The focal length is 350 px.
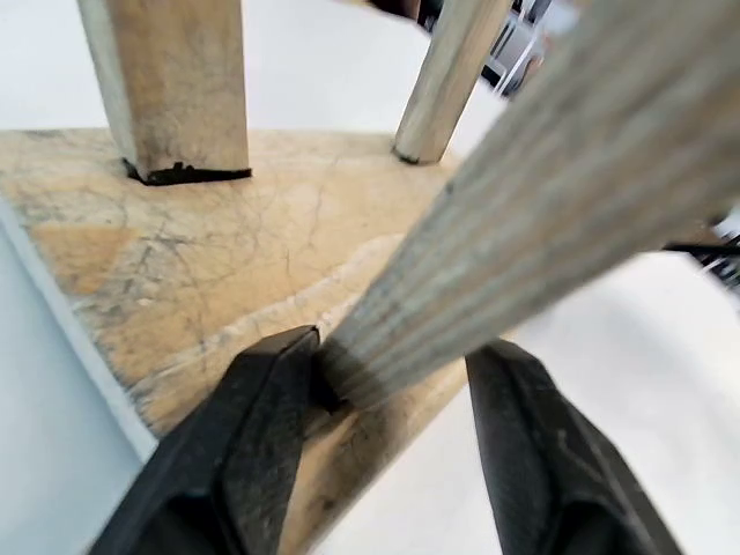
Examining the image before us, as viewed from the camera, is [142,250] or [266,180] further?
[266,180]

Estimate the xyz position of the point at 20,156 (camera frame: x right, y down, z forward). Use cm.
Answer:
(-10.9, -4.5, 10.4)

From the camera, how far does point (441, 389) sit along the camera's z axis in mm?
116

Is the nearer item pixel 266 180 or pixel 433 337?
pixel 433 337

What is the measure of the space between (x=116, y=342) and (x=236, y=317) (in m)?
0.028

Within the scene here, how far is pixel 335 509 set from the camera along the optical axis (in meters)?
0.084

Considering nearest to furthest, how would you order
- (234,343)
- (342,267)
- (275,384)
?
(275,384) → (234,343) → (342,267)

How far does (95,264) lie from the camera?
3.71 inches

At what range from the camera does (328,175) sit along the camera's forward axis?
0.169 metres

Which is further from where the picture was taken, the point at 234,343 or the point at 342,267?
the point at 342,267

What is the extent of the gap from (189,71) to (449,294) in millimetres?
114

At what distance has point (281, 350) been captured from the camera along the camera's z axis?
0.071 metres

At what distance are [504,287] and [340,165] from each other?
0.482 ft

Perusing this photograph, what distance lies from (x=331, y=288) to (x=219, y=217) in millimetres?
46

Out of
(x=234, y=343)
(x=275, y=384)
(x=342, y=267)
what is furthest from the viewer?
(x=342, y=267)

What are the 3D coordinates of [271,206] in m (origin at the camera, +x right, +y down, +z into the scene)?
(-0.043, -0.038, 0.137)

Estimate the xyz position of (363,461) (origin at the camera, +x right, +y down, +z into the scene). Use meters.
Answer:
(-0.005, 0.041, 0.092)

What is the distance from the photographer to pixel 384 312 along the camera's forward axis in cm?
7.1

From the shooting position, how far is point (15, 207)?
0.093 metres

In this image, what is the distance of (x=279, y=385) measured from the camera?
0.068 metres

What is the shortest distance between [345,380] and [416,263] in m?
0.037

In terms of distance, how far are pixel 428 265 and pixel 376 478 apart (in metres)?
0.063

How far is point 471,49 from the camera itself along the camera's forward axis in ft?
0.650
